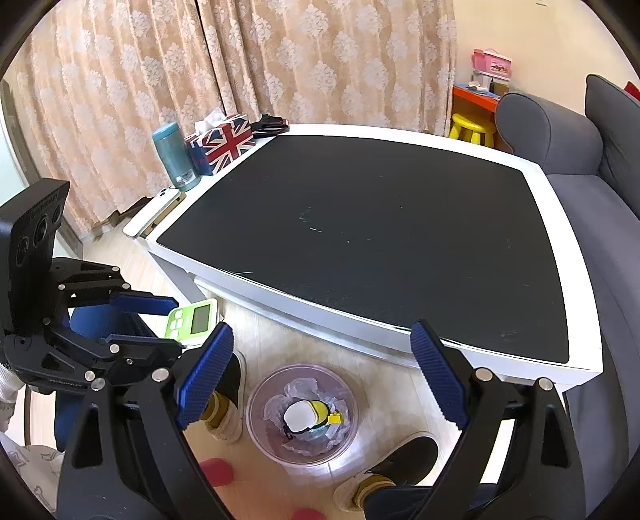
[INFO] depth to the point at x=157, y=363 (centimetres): 13
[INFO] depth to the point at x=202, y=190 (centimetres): 47
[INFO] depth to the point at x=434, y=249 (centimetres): 28
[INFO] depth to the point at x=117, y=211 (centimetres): 131
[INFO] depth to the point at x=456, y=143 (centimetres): 49
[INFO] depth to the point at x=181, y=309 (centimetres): 17
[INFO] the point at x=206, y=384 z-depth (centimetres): 8
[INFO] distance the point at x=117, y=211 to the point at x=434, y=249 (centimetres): 195
